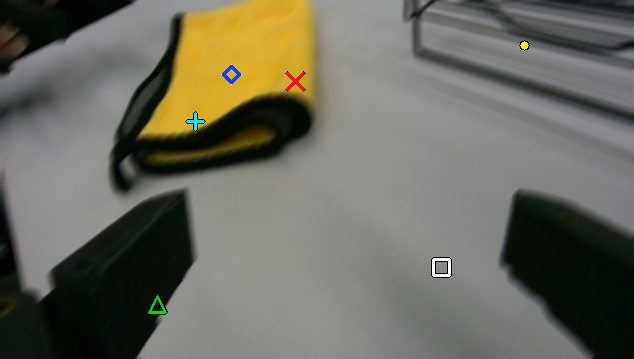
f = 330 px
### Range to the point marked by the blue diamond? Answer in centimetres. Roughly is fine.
About 26 cm from the camera.

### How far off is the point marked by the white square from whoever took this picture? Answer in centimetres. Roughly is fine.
Roughly 16 cm.

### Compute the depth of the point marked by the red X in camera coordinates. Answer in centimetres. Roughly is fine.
Roughly 23 cm from the viewpoint.

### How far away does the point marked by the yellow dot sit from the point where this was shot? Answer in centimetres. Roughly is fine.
It's about 24 cm away.

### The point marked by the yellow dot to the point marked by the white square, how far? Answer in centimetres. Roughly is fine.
That's roughly 19 cm.

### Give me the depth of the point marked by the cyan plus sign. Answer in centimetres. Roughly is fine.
The depth is 24 cm.

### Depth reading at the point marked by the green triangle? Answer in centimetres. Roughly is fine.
The depth is 7 cm.

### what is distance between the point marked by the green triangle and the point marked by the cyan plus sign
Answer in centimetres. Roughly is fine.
My estimate is 19 cm.

